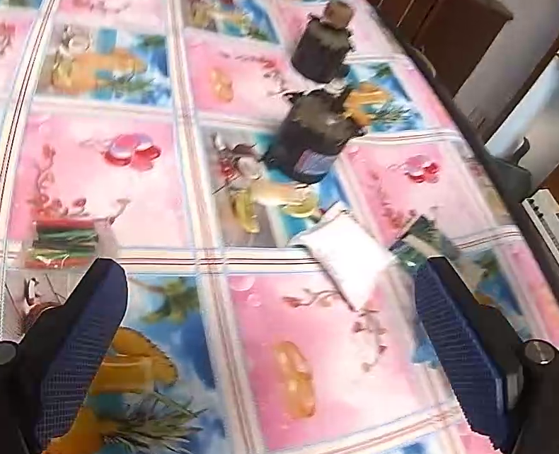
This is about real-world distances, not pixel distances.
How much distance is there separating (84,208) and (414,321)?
0.866 ft

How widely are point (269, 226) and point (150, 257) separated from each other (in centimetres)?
9.8

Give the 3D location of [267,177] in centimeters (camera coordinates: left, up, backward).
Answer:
(1.1, 4.2, -36.9)

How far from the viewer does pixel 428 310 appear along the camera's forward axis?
10.8cm

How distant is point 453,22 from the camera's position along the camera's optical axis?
138.5 centimetres

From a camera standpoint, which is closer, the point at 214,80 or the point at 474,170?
the point at 214,80

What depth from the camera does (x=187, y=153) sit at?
349 mm

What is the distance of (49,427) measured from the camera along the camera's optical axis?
0.227ft

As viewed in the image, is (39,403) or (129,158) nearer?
(39,403)

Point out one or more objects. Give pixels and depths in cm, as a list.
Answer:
- red-and-green packet (61, 240): 26.3 cm
- small greenish packet (415, 240): 37.9 cm

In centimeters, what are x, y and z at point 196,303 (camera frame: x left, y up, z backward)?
(5.3, -5.1, -27.9)

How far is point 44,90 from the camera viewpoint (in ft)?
1.06

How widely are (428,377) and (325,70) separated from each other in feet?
1.14

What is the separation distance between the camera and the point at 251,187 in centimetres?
35.5

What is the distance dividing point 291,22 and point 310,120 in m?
0.29

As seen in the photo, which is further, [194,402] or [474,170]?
[474,170]

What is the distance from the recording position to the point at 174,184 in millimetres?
325

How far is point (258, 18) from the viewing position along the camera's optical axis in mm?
533
